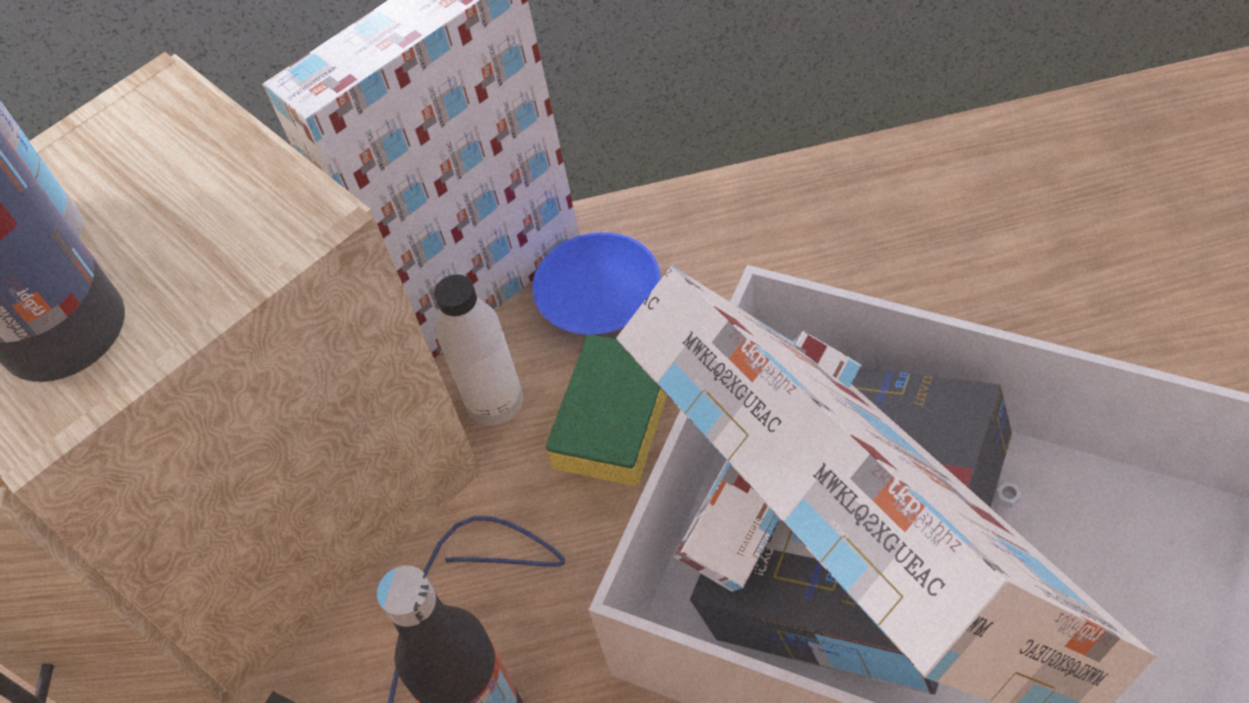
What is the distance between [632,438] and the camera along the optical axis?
0.976 meters

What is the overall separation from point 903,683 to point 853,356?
26.6 cm

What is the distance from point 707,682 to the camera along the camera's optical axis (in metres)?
0.829

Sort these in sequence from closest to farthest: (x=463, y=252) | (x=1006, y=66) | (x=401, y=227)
(x=401, y=227) < (x=463, y=252) < (x=1006, y=66)

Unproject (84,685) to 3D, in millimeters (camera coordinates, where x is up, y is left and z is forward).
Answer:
(-236, 381, 878)

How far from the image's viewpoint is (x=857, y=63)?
1436mm

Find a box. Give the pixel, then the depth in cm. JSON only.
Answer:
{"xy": [438, 142], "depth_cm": 93.4}

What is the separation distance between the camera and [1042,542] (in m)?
0.923

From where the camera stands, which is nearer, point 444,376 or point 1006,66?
point 444,376

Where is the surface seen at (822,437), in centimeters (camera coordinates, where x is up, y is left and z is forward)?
(-4.6, -10.6, 66.7)

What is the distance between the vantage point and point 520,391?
104.1 cm

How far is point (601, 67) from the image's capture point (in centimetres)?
136.3

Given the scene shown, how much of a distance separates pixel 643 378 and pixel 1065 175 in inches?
17.27

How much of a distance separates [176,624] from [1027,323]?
700 millimetres

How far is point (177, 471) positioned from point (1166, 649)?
67.3 cm

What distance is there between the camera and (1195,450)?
0.904 metres

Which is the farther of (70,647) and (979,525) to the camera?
(70,647)

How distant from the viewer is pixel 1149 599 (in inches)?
35.00
